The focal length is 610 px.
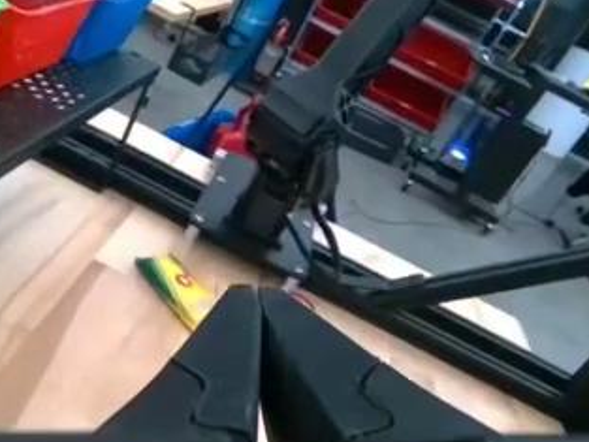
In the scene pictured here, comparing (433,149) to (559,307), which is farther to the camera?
(433,149)

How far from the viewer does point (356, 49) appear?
55.1 centimetres

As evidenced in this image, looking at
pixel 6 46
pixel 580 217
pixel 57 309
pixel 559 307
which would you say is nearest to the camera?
pixel 6 46

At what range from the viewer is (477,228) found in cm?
384.0

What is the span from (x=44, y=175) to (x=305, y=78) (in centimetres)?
25.8

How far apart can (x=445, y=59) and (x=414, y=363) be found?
3711mm

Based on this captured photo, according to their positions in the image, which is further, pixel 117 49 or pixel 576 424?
pixel 576 424

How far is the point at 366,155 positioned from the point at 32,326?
12.301ft

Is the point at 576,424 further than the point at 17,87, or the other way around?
the point at 576,424

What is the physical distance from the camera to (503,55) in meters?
4.001

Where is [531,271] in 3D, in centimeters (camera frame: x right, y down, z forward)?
(20.9, 4.5, 58.5)

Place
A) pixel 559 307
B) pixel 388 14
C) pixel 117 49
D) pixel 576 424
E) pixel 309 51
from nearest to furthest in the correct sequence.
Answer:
pixel 117 49, pixel 388 14, pixel 576 424, pixel 559 307, pixel 309 51

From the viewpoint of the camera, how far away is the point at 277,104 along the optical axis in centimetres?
54.5

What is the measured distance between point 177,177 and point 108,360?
27.3 centimetres

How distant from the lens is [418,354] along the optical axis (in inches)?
24.27

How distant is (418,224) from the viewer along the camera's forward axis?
345.1 cm

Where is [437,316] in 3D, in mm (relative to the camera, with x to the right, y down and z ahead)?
(144, 99, 660)

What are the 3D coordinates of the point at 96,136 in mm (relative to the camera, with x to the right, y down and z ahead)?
(-206, -88, 610)

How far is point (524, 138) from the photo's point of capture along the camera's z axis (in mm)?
3865

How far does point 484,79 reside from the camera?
3.971 m

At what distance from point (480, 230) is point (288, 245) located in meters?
3.405

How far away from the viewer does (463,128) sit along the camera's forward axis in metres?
4.036

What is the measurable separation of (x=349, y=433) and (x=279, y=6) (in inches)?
149.80
